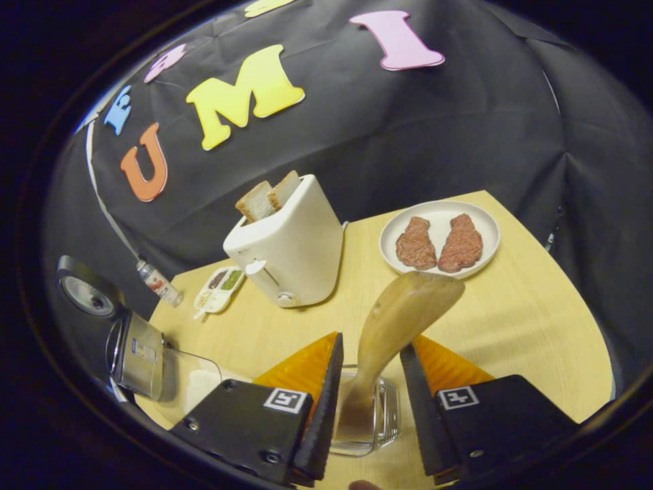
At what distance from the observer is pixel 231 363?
12.01 inches

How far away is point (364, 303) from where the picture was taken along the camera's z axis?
0.995ft

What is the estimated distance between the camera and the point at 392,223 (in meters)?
0.40

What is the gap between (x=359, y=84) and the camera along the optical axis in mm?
412

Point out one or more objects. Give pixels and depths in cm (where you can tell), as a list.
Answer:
- wooden spoon [391, 327]: 9.1 cm
- glass chopstick holder [383, 415]

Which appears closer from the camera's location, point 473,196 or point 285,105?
point 473,196

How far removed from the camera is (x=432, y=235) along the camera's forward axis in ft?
1.12

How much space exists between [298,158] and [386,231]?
0.36 m

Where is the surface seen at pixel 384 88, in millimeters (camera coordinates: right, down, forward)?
(123, -457, 409)

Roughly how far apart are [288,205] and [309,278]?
12.2 cm

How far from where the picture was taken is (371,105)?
0.45 m

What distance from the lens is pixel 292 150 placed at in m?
0.55

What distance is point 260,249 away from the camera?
0.28 m

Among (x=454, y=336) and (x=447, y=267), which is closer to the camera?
(x=454, y=336)

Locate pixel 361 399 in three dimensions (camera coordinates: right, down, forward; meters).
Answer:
(0.017, 0.113, 0.106)

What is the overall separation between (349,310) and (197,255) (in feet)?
2.52

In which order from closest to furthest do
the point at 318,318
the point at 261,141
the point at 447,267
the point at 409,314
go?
the point at 409,314 < the point at 447,267 < the point at 318,318 < the point at 261,141

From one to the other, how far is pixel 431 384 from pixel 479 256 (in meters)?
0.25
